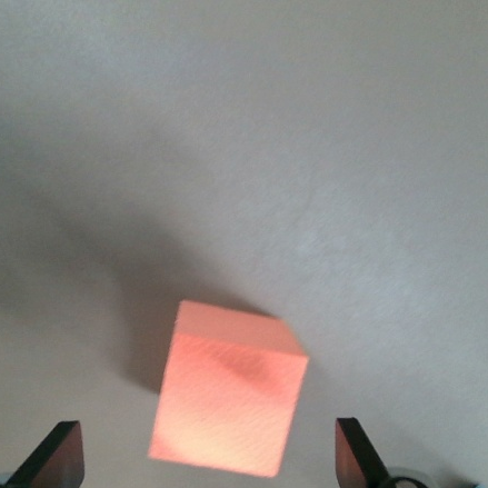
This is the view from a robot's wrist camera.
Is the orange block seen at 237,364 leftwards compared to the claw? (Y/N)
N
How far should I advance the hand so its fingertips are level with the orange block seen at 237,364 (meters)? Tell me briefly.
Roughly 0.024 m ahead of the tips.
Homework: in the wrist camera image, how far above or below the gripper axis is the orange block seen at 237,364 (meters)? Tell me briefly.
Around 0.016 m up, I think.
